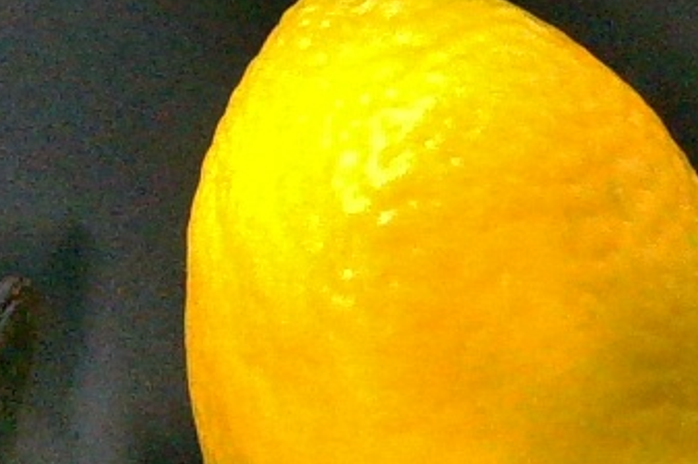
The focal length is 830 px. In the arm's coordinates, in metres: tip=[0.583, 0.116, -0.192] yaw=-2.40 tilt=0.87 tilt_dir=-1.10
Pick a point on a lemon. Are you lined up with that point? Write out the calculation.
Lemon: pixel (475, 384)
Going straight down, the gripper lands at: (362, 311)
Offset right in the image: about -0.002 m
Offset up in the image: about -0.009 m
Image right, in the arm's axes = (cos(yaw), sin(yaw)) = (cos(-2.40), sin(-2.40)) = (-0.737, -0.675)
Image up, in the arm's axes = (-sin(yaw), cos(yaw)) = (0.675, -0.737)
Move = offset right * image right + offset up * image up = -0.002 * (-0.737, -0.675) + (-0.009) * (0.675, -0.737) = (-0.005, 0.008) m
Goal = tip + move = (0.583, 0.116) + (-0.005, 0.008) = (0.578, 0.124) m
Length of the move = sqrt((-0.005)^2 + 0.008^2) = 0.009 m
Lined up (within 0.02 m)? 0.009 < 0.02, so yes
